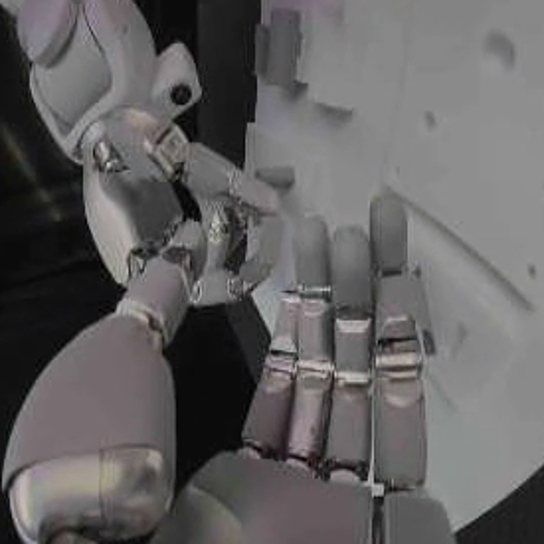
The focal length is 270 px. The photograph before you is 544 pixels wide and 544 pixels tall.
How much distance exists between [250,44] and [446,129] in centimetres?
29.6

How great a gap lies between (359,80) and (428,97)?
61mm

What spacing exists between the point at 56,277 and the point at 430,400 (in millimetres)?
1739

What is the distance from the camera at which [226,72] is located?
0.414 metres

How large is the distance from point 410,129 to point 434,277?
7.1 cm

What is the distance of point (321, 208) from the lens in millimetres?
245

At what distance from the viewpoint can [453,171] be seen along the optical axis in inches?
4.94

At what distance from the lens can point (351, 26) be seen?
0.504 feet

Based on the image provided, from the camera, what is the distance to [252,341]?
0.485 metres

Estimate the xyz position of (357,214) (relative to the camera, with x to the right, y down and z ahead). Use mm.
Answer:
(67, -36, 205)

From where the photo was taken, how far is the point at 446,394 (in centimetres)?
14.3

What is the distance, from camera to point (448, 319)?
139 millimetres

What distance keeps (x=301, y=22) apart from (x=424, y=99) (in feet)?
0.447

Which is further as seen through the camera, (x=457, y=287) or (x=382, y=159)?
(x=382, y=159)

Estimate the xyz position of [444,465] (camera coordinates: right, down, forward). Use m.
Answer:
(0.123, 0.102, 0.146)

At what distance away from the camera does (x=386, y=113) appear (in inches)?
6.40

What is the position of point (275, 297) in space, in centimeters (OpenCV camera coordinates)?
(0.5, 2.8, 36.1)

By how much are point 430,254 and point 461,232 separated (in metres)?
0.027

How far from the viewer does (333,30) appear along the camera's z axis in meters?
0.168

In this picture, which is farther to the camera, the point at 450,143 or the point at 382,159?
the point at 382,159
